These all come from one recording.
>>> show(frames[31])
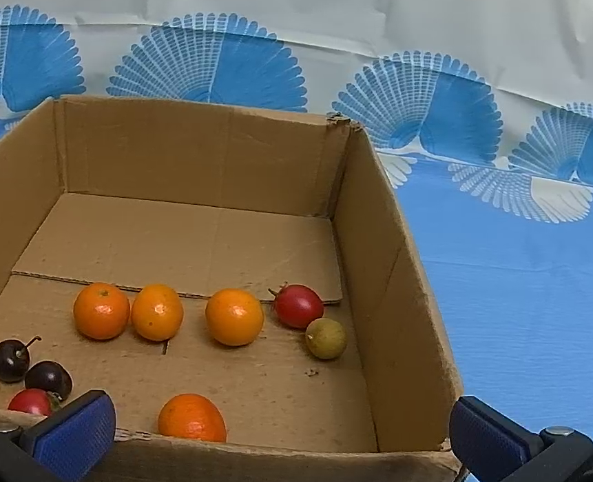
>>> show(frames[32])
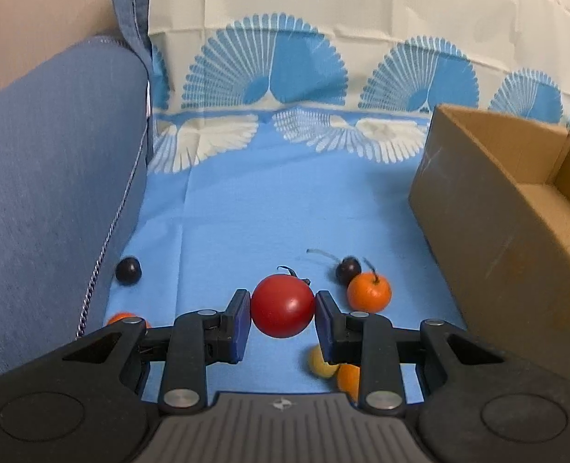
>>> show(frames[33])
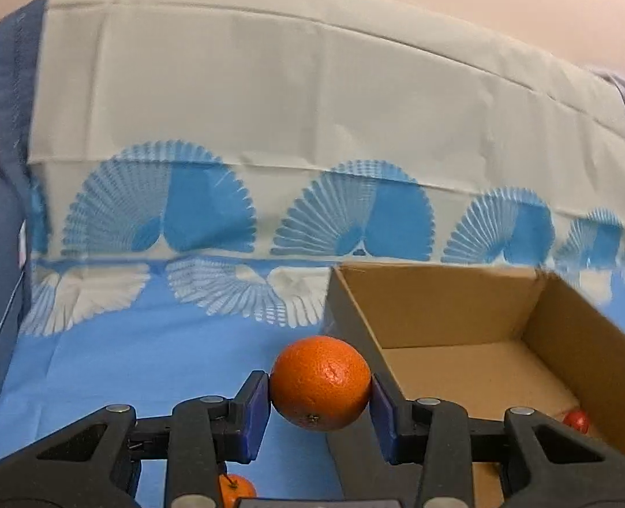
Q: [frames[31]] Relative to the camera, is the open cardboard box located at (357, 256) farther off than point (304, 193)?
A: No
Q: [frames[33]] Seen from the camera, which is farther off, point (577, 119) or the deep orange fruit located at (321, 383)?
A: Point (577, 119)
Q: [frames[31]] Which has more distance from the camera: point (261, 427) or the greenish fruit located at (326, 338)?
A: The greenish fruit located at (326, 338)
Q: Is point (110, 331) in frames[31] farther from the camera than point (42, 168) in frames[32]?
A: Yes
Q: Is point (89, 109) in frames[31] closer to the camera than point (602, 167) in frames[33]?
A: Yes
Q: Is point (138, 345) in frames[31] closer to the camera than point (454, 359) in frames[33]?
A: Yes
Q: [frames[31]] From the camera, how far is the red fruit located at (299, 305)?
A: 356 millimeters
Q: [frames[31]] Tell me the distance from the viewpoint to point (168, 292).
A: 344 millimeters
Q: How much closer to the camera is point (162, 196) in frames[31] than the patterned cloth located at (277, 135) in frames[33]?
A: 97 millimeters
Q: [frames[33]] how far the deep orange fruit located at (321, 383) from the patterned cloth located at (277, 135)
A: 489 millimeters
